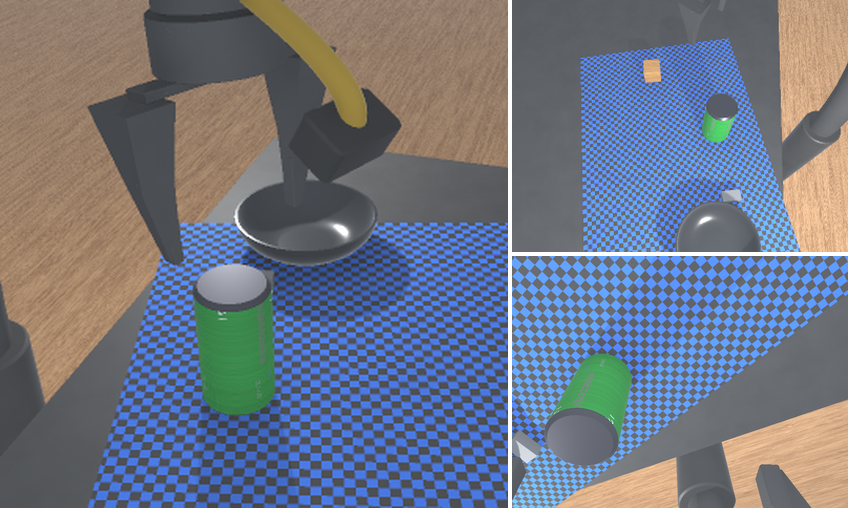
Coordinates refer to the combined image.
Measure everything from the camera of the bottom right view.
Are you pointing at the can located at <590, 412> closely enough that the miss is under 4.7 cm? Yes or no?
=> No.
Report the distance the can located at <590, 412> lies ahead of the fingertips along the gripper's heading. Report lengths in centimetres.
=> 11.1 cm.
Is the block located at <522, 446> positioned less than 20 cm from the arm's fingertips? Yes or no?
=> No.
